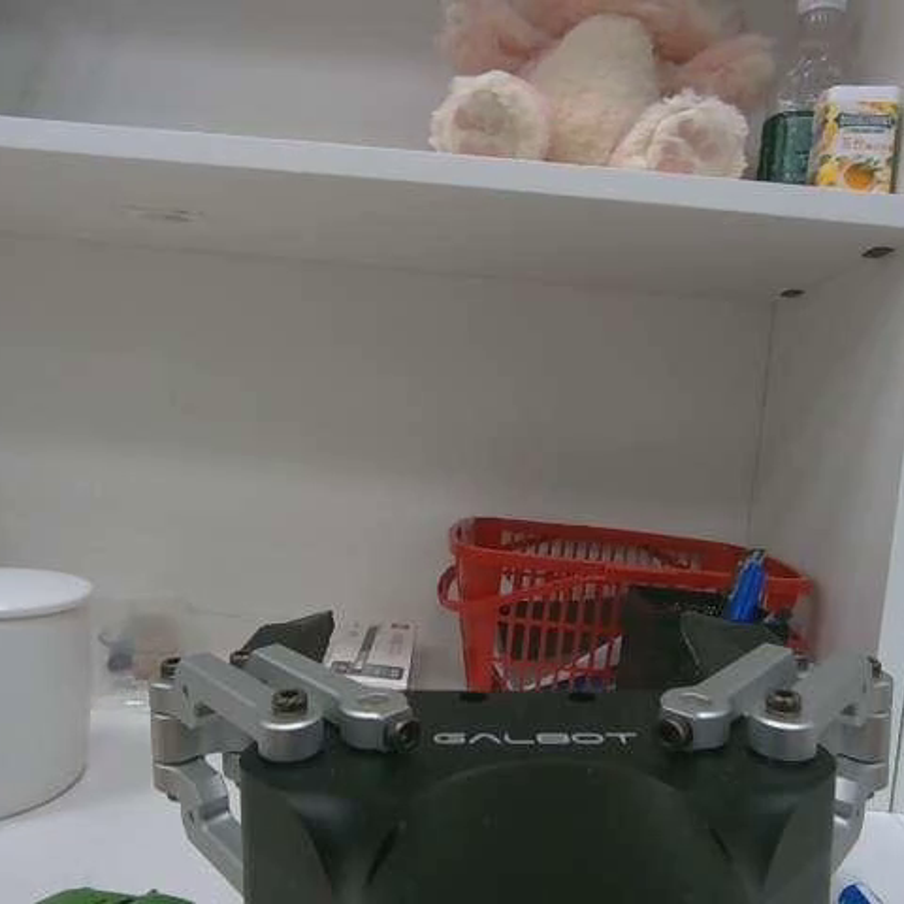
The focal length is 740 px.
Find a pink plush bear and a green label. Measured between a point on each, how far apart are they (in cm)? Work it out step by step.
Pink plush bear: at (605, 83), depth: about 49.8 cm
Green label: at (790, 130), depth: about 49.8 cm
Gap in the image plane: about 13.0 cm
Depth gap = 49.8 - 49.8 = 0.0 cm
Total distance = sqrt(gap in the image plane^2 + depth gap^2) = sqrt(13.0^2 + 0.0^2) = 13.0 cm
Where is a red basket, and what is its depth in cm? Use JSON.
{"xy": [533, 588], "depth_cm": 46.7}
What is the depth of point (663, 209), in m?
0.414
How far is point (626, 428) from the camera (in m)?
0.645
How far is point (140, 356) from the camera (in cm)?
66.0
